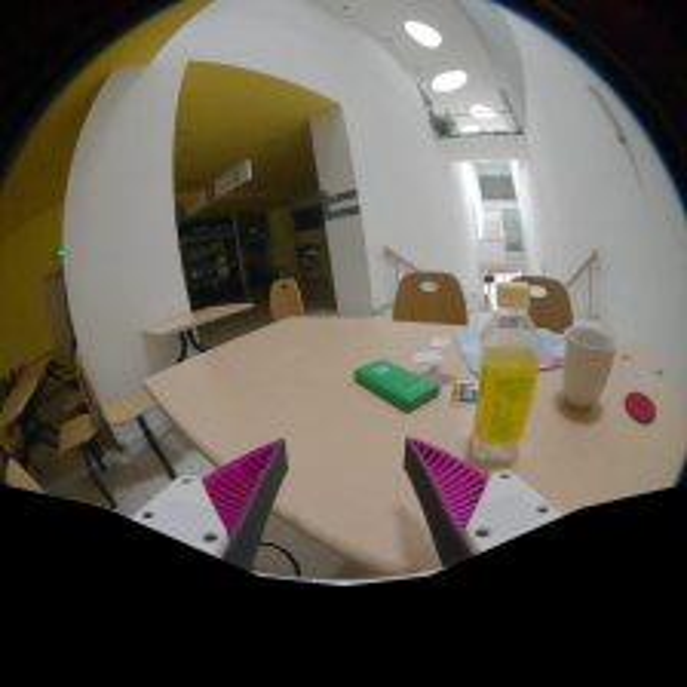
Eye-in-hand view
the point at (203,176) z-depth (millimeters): 3953
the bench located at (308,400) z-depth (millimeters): 411
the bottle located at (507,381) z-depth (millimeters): 205
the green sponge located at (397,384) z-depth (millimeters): 383
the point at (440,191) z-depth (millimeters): 5285
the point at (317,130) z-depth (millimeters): 3059
